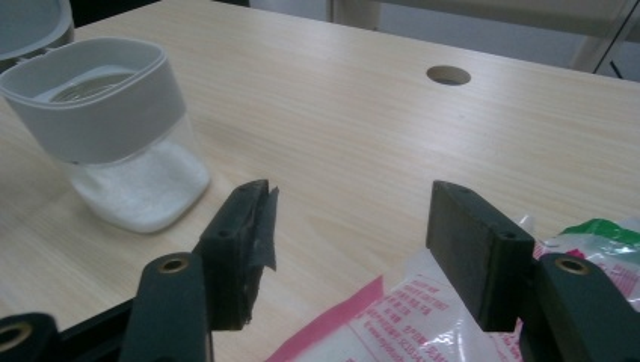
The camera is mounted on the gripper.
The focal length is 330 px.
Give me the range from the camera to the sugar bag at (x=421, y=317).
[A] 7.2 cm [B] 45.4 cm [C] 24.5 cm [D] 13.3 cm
[D] 13.3 cm
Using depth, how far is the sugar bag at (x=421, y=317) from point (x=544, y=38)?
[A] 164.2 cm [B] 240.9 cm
[B] 240.9 cm
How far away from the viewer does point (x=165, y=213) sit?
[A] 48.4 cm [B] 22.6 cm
[B] 22.6 cm
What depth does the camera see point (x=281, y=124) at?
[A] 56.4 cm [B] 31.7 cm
[B] 31.7 cm
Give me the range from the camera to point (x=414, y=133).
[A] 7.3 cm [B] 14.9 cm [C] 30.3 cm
[C] 30.3 cm
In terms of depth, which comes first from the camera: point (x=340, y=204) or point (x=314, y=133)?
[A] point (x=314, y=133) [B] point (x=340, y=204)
[B] point (x=340, y=204)
